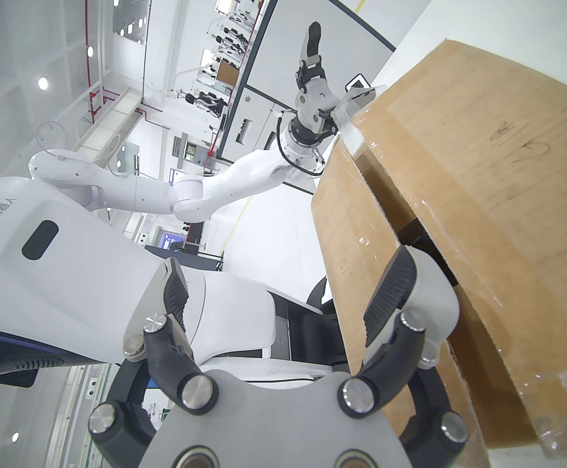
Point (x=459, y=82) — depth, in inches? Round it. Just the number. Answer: 7
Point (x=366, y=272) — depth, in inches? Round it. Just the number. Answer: 9
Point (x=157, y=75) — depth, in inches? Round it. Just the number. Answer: 183
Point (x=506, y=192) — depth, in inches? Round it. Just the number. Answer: 5
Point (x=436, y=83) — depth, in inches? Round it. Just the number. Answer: 8
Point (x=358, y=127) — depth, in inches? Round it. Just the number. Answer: 11
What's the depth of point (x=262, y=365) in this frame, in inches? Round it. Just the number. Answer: 17
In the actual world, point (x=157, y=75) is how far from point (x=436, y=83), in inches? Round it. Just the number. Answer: 254
